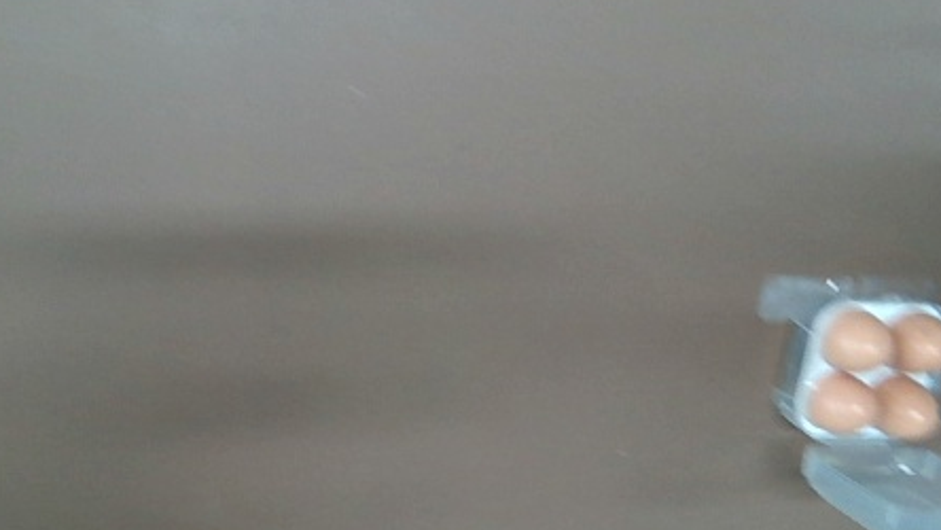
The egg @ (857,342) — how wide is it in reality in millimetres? The egg @ (857,342): about 45 mm.
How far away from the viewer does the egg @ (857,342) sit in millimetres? Close to 528 mm.
